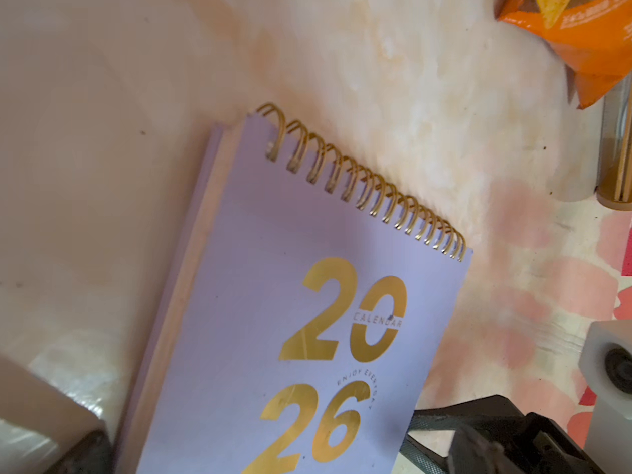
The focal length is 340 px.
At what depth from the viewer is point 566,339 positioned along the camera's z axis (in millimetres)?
495

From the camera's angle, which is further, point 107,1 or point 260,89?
point 260,89

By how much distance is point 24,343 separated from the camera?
63mm

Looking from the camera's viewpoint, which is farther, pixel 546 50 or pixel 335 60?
pixel 546 50

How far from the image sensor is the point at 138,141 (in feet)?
0.233

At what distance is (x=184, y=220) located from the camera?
0.270 feet

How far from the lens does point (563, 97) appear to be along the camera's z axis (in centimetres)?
24.9

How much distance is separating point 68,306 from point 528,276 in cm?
33.0

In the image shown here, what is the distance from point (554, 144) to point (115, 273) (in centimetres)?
28.8

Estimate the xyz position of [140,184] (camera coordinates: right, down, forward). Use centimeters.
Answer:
(-4.0, -1.1, 7.3)

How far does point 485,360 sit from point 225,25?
0.296m

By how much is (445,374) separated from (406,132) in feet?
0.550

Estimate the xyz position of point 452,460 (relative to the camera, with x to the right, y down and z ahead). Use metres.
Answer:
(0.038, 0.059, 0.098)

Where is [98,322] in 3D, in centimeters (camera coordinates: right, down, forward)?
(-5.1, 1.9, 7.2)

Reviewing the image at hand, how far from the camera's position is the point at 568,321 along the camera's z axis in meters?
0.472

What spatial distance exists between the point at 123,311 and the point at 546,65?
25.4cm

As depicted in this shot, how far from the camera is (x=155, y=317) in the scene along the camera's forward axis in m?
0.081

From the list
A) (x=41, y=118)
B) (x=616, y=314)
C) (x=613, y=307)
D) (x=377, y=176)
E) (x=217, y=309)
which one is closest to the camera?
(x=41, y=118)

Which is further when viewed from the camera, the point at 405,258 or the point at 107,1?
the point at 405,258

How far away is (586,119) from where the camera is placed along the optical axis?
29.3 cm

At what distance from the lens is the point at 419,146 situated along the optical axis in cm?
15.3

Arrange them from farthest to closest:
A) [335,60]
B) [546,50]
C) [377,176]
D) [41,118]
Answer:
[546,50], [377,176], [335,60], [41,118]
